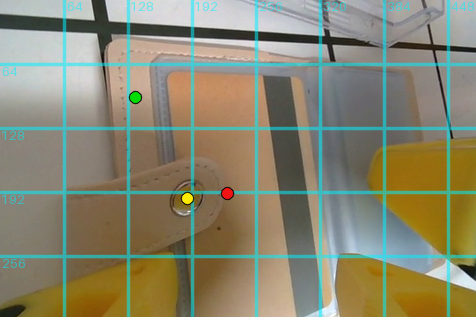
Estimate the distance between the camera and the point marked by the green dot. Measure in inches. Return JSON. {"result_in": 4.1}
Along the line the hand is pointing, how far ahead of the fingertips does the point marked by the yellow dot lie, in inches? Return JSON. {"result_in": 0.5}
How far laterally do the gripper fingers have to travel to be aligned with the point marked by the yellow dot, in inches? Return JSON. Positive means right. {"right_in": -0.8}
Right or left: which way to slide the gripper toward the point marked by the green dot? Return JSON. {"result": "left"}
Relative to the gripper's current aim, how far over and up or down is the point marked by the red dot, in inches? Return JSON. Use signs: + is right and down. {"right_in": -0.4, "down_in": -0.4}
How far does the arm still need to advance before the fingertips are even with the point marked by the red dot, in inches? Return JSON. {"result_in": 0.9}
